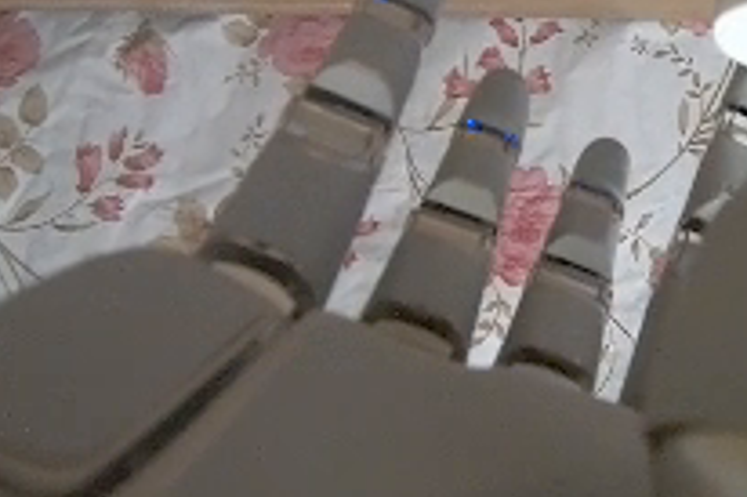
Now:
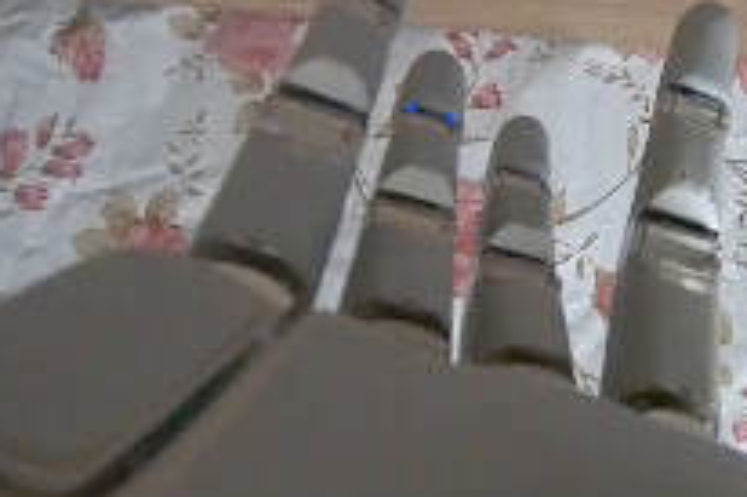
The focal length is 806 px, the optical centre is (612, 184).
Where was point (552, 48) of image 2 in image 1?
[598, 28]
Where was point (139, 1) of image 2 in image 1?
[195, 12]
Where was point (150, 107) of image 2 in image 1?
[211, 114]
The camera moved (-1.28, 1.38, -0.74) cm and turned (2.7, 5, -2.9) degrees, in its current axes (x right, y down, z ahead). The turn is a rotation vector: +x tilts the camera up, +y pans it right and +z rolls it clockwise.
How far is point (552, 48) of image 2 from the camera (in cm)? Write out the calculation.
Match in image 1: (598, 28)
Lens distortion: small, but non-square pixels can throw off triangulation
Depth ~ 60.3 cm
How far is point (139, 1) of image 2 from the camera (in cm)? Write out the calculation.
Match in image 1: (195, 12)
Lens distortion: small, but non-square pixels can throw off triangulation
Depth ~ 54.0 cm
